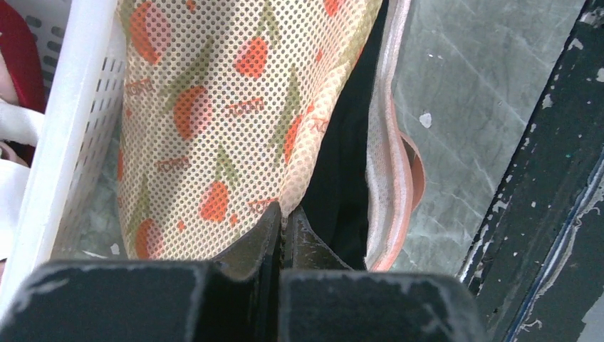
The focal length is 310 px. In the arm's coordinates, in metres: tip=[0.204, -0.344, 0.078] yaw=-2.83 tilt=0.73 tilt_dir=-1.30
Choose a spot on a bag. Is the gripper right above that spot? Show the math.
Bag: at (240, 67)
Going straight down, the gripper lands at: (289, 181)
Offset right in the image ≈ -0.027 m
Offset up in the image ≈ 0.071 m
Image right, in the arm's axes = (cos(yaw), sin(yaw)) = (cos(-2.83), sin(-2.83)) = (-0.952, -0.307)
Image up, in the arm's axes = (-sin(yaw), cos(yaw)) = (0.307, -0.952)
Move = offset right × image right + offset up × image up = -0.027 × (-0.952, -0.307) + 0.071 × (0.307, -0.952) = (0.048, -0.059) m
New position = tip + move = (0.204, -0.344) + (0.048, -0.059) = (0.252, -0.403) m
Distance to move = √(0.048² + (-0.059)²) = 0.076 m
Lined up (within 0.02 m)? 0.076 ≥ 0.02, so no
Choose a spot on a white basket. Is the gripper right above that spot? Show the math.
White basket: at (82, 74)
Going straight down, the gripper lands at: (289, 181)
Offset right in the image ≈ -0.071 m
Offset up in the image ≈ 0.057 m
Image right, in the arm's axes = (cos(yaw), sin(yaw)) = (cos(-2.83), sin(-2.83)) = (-0.952, -0.307)
Image up, in the arm's axes = (-sin(yaw), cos(yaw)) = (0.307, -0.952)
Move = offset right × image right + offset up × image up = -0.071 × (-0.952, -0.307) + 0.057 × (0.307, -0.952) = (0.085, -0.032) m
New position = tip + move = (0.204, -0.344) + (0.085, -0.032) = (0.289, -0.376) m
Distance to move = √(0.085² + (-0.032)²) = 0.091 m
Lined up (within 0.02 m)? 0.091 ≥ 0.02, so no
